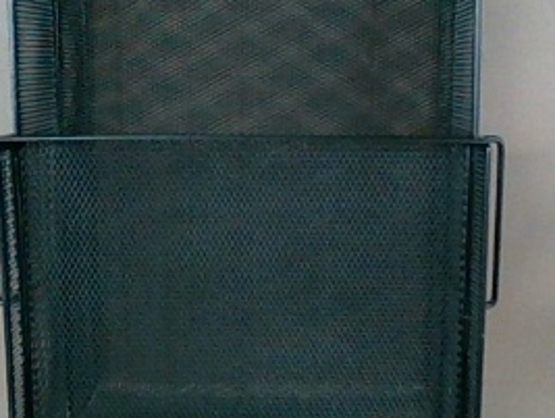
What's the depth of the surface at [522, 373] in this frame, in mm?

569 millimetres

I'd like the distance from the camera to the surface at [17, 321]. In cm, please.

43.1 centimetres

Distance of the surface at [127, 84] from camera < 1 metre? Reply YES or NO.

YES

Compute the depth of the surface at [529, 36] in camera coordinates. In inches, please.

20.8 inches

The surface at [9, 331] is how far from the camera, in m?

0.419 metres

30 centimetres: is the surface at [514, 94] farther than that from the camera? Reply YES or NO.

YES

